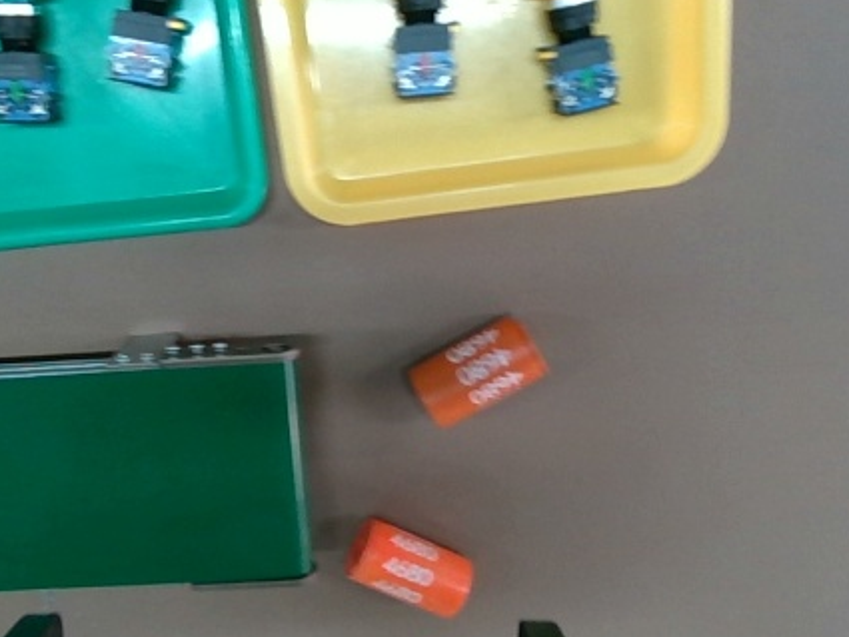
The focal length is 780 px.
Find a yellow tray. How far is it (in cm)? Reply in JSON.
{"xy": [372, 156], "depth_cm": 49.0}
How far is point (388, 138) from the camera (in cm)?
48.7
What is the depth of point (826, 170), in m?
0.491
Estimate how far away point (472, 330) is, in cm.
52.6
